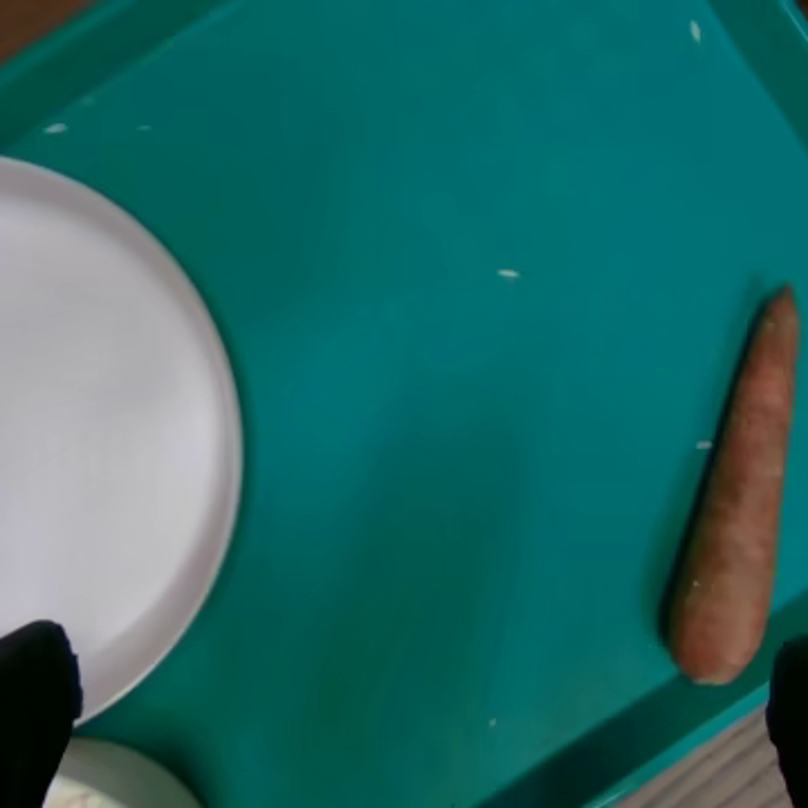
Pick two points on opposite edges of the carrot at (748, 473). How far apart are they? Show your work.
Physical size ~ 12.7 cm
Opposite edges: (703, 683), (788, 288)
Apparent size = sqrt((788 - 703)**2 + (683 - 288)**2) = 404 px
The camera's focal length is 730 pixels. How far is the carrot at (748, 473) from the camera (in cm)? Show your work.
Depth = focal length * physical size / apparent size = 730 * 12.7 / 404 = 22.9 cm
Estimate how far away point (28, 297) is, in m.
0.239
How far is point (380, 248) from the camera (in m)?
0.244
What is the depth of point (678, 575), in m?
0.242
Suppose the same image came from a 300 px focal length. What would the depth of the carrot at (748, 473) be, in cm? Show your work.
Depth = focal length * physical size / apparent size = 300 * 12.7 / 404 = 9.4 cm
